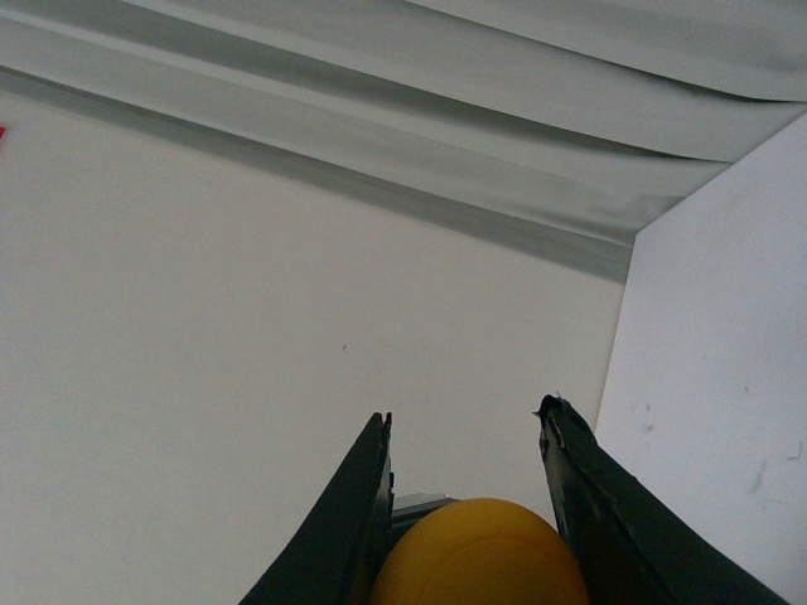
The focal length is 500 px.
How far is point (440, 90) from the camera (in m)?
0.565
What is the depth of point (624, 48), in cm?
45.5
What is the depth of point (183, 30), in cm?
58.3
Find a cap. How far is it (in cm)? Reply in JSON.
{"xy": [479, 555], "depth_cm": 7.1}
